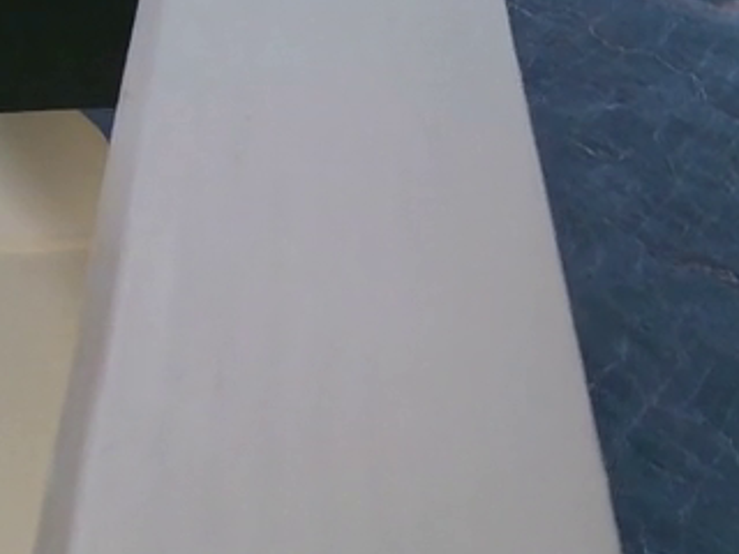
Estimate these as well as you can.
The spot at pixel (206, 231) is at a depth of 7.2 centimeters.
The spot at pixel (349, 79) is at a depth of 8.9 centimeters.
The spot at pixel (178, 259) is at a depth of 6.9 centimeters.
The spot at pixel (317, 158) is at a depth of 8.1 centimeters.
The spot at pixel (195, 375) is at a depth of 6.2 centimeters.
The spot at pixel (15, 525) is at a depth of 16.5 centimeters.
